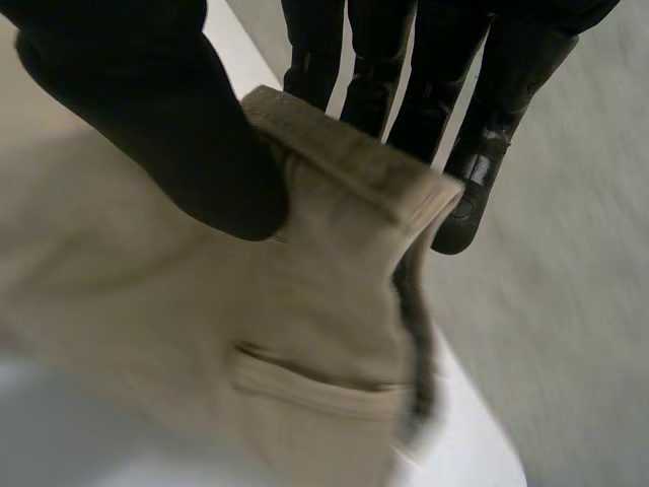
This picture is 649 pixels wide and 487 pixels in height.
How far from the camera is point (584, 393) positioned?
0.54m

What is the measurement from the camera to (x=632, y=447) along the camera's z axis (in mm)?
521

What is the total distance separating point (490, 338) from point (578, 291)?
0.443 feet

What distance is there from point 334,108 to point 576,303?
18.27 inches

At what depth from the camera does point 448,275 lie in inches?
23.93

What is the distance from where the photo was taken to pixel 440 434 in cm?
44.6

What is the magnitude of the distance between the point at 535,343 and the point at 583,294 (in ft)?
0.30

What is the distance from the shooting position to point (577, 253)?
524 millimetres

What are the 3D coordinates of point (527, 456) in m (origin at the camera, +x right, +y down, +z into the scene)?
(0.305, 0.318, 0.583)

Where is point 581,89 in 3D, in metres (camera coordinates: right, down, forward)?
(0.330, -0.191, 0.501)

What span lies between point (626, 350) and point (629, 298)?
0.225 feet

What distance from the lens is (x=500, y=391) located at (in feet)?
1.94

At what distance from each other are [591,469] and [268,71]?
78.4 cm

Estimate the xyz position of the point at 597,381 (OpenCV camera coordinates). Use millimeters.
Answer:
(371, 190, 530)

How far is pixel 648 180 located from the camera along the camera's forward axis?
48.0 centimetres

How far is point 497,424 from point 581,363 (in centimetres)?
15.2

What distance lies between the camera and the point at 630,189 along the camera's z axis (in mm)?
489

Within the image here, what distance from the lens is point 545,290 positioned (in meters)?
0.55
